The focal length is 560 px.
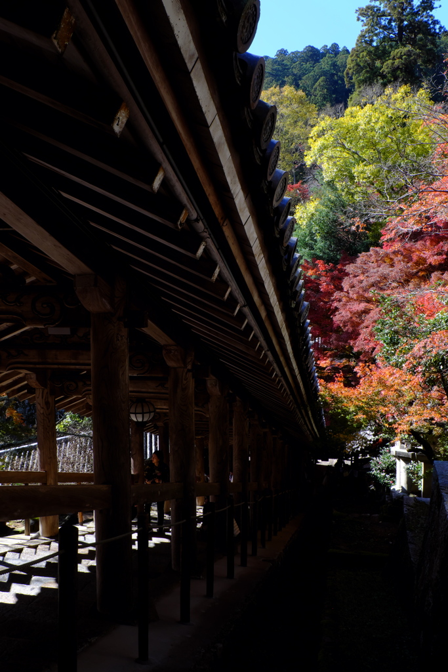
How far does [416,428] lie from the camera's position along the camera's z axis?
46.8 feet

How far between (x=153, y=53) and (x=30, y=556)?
23.5 ft

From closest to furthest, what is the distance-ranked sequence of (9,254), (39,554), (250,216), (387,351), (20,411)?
(250,216) → (9,254) → (39,554) → (387,351) → (20,411)

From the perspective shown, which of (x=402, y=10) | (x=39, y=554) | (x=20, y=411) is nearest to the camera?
(x=39, y=554)

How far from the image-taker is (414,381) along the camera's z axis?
40.2 ft

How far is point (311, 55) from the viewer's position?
60250 mm

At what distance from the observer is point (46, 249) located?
132 inches

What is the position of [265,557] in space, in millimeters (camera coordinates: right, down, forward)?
(640, 3377, 8516)

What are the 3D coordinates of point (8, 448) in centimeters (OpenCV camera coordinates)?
(-600, 314, 1556)

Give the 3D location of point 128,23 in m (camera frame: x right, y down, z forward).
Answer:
(-0.23, -0.75, 1.34)

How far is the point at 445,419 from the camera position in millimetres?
12070

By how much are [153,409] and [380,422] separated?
783 centimetres

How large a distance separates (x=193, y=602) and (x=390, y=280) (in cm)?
1582

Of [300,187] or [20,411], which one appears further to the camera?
[300,187]

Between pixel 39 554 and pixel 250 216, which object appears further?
pixel 39 554

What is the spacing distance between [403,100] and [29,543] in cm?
3187

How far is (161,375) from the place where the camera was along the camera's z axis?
769cm

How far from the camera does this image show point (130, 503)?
405 centimetres

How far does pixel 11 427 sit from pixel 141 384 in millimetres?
11147

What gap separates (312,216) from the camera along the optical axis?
107 feet

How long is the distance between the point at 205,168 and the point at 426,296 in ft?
39.2

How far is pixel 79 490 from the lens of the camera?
11.3 ft

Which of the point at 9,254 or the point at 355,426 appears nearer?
the point at 9,254
